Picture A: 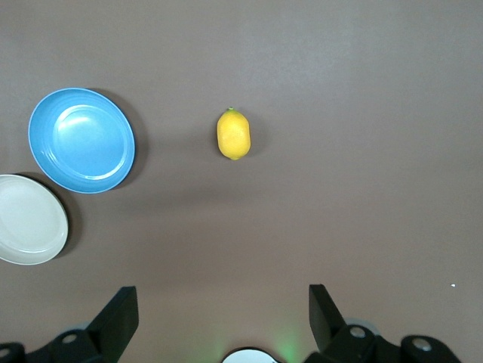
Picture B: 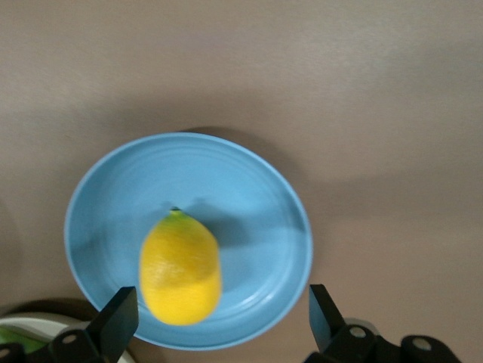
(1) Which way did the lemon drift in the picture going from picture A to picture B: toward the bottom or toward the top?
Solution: toward the bottom
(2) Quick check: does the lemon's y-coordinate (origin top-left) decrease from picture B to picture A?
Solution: yes
